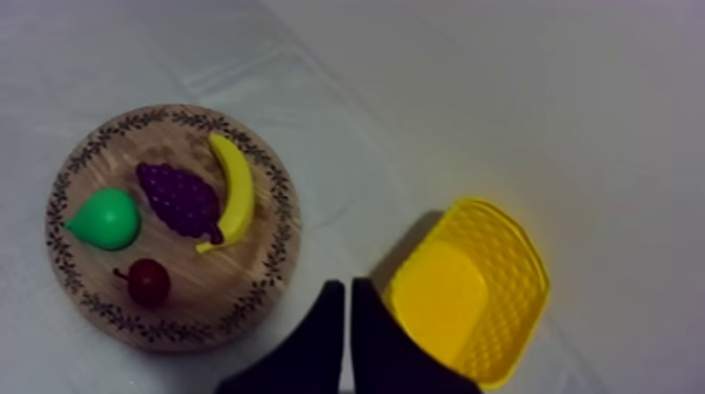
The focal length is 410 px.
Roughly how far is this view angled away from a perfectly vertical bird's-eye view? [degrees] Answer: 34 degrees
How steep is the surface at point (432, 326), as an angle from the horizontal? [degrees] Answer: 1 degree
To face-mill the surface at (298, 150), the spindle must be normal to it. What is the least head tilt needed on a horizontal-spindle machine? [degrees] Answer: 90 degrees
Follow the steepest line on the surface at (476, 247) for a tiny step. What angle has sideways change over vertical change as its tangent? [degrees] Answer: 13 degrees
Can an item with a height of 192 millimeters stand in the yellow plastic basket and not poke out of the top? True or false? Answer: false
